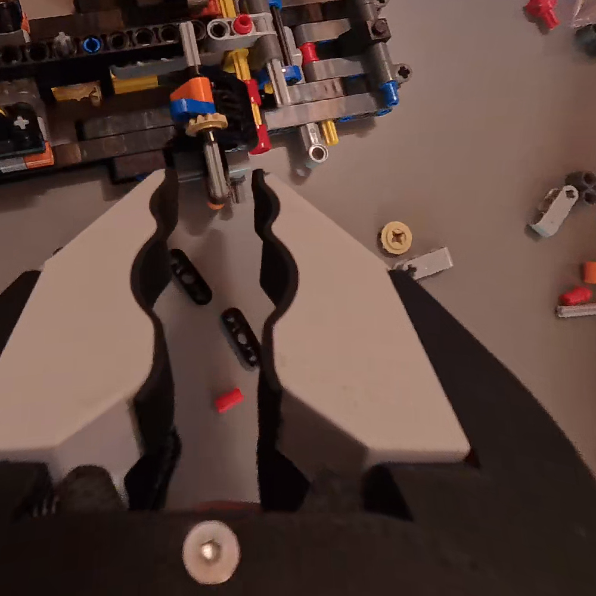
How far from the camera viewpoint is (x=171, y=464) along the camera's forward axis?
0.172 m

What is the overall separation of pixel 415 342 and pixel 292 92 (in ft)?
0.397

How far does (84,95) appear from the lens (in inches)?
5.79

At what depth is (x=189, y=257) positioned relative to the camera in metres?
0.172

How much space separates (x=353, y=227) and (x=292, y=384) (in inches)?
4.99

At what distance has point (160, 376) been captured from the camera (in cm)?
7.3

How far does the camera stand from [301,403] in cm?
7.3

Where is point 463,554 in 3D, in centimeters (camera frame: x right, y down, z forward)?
(1.6, 2.5, 5.8)

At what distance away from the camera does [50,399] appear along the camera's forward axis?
6.7 centimetres

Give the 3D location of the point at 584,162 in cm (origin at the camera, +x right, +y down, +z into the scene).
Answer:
(12.2, -6.2, 22.7)

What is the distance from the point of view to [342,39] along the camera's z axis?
18.1cm

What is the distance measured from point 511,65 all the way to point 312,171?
4.16 inches

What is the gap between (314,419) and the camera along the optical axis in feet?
0.238

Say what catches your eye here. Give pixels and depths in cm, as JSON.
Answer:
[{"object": "grey axle", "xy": [215, 161], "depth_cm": 14.8}]

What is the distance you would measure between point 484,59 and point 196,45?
0.433 feet
